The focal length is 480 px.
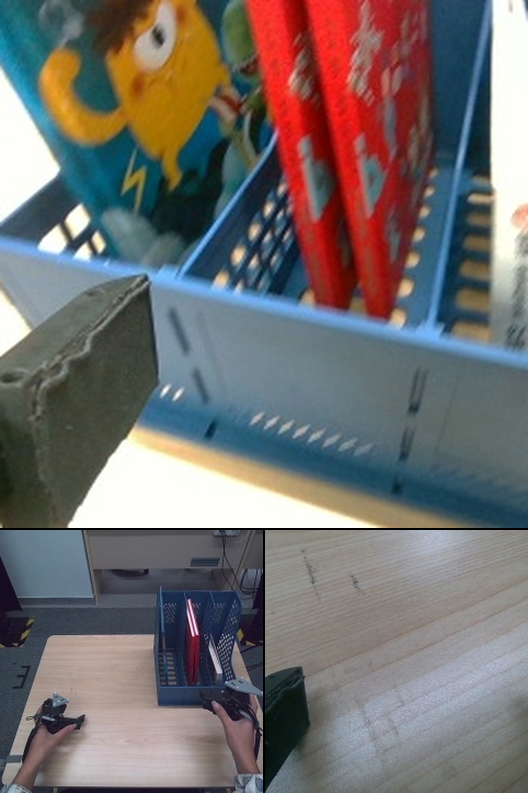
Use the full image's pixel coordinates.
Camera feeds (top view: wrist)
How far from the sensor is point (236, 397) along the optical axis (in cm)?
18.9

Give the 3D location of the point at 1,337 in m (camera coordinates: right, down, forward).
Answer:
(-0.140, 0.040, 0.275)

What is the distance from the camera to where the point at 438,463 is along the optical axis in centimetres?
16.4

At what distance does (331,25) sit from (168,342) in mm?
122

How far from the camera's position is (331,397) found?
16.1cm

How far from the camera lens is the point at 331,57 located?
15.7cm

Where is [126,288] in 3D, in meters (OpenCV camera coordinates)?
(-0.024, 0.004, 0.088)

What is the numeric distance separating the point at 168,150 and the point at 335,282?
0.333ft

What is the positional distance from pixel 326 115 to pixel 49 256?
0.11m

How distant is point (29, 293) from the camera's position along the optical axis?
194 mm

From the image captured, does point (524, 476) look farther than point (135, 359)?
Yes

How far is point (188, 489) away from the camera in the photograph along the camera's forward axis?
0.667ft

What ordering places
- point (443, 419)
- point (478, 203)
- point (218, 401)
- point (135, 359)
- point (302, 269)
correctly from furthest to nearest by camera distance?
1. point (478, 203)
2. point (302, 269)
3. point (218, 401)
4. point (443, 419)
5. point (135, 359)

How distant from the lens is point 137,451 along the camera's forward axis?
0.22 meters

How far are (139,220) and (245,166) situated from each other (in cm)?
9.6

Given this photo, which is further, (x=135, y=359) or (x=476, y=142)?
(x=476, y=142)

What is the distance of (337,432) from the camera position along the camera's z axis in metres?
0.18
